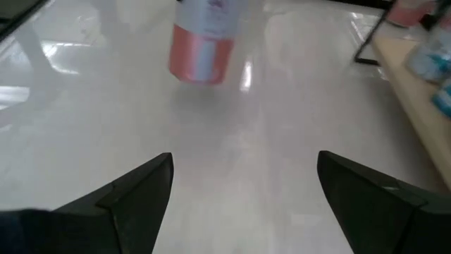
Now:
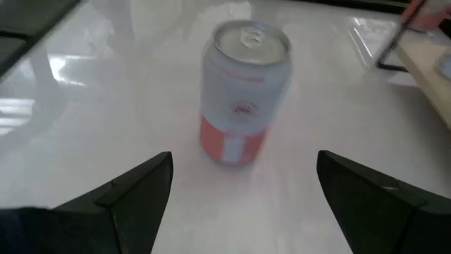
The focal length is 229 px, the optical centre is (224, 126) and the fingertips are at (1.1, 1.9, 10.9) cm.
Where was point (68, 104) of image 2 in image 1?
[60, 93]
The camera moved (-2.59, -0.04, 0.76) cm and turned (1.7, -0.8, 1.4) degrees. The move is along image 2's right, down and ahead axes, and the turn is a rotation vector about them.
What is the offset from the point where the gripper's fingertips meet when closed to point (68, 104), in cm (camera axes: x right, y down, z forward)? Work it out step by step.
Same point in image 1: (60, 93)
Lens distortion: small
Without the rotation = (60, 93) rotated by (-1.7, 0.8, -1.4) degrees = (65, 104)
Parallax in x = 65 - 68 = -3 px, too small to triangulate
Depth ~ 25.8 cm
Right of the camera = (x - centre x) * depth / focal length = (68 - 224) * 25.8 / 229 = -17.6 cm
Down from the camera = (y - centre y) * depth / focal length = (104 - 126) * 25.8 / 229 = -2.5 cm
Offset = (right, down, depth) - fingertips = (-17.6, -2.5, 25.8) - (1.1, 1.9, 10.9) = (-18.7, -4.4, 14.9) cm
Between the fingers? no
